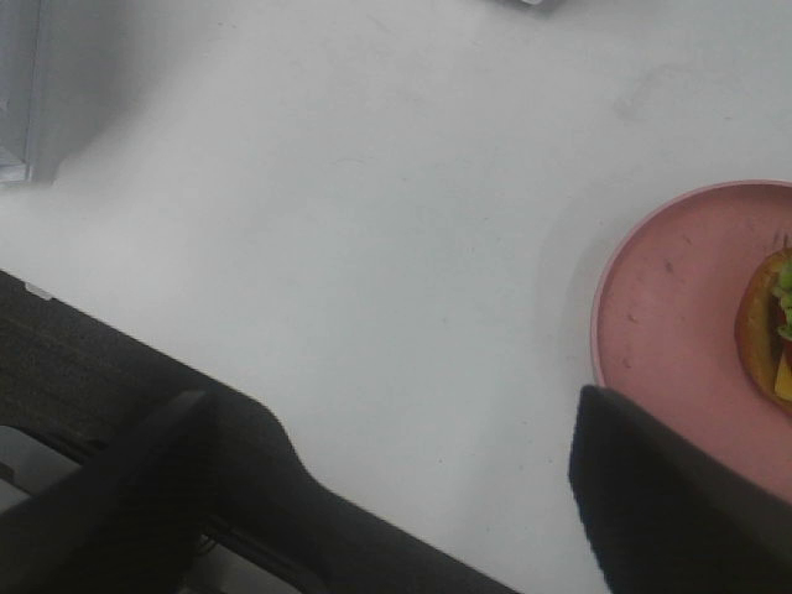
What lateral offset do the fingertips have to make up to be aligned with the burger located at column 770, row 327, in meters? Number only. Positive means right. 0.207
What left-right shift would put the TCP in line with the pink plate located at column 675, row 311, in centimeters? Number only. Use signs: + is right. 17.0
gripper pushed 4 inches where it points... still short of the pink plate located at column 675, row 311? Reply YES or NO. YES.
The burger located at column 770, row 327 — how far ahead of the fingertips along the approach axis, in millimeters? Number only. 200
